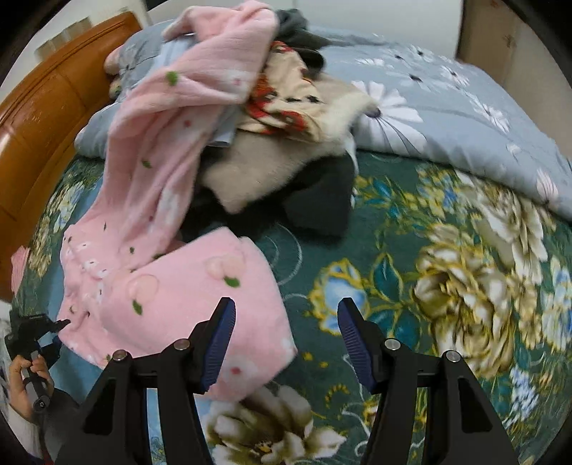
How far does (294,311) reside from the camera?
23.0cm

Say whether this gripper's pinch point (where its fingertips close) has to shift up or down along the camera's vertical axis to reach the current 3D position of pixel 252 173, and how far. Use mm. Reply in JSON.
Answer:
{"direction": "up", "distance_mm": 103}

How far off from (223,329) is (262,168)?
15.8 cm

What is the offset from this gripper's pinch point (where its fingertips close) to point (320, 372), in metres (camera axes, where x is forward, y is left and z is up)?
(0.068, -0.037, -0.099)

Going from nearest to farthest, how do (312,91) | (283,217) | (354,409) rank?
(354,409)
(312,91)
(283,217)

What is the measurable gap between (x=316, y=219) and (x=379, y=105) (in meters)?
0.260

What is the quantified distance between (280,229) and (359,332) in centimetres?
20.1

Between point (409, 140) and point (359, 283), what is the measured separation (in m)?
0.234

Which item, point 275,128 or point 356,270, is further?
point 356,270

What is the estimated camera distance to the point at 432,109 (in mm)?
278

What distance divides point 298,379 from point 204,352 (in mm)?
168

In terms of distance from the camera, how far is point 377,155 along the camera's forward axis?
0.304 meters

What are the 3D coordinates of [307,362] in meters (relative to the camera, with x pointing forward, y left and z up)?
(0.203, -0.025, -0.126)

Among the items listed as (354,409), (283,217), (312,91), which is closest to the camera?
(354,409)

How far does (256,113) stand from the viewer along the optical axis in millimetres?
197

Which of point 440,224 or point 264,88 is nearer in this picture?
point 264,88

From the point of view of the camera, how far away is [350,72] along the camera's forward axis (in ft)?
1.190

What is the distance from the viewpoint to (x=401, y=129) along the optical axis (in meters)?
0.272

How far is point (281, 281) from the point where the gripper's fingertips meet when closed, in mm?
117

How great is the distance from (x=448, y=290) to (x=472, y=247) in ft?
0.264

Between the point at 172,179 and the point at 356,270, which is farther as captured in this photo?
the point at 356,270

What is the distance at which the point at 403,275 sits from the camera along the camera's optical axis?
222 millimetres

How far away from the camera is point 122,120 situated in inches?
6.35

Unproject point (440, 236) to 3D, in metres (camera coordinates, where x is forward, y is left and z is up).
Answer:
(0.233, -0.206, 0.007)

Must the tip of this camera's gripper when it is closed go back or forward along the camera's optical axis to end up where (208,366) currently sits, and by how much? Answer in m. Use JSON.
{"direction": "back", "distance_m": 0.061}

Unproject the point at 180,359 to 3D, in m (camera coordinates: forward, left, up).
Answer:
(0.064, 0.038, -0.042)

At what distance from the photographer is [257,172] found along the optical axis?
20.5 centimetres
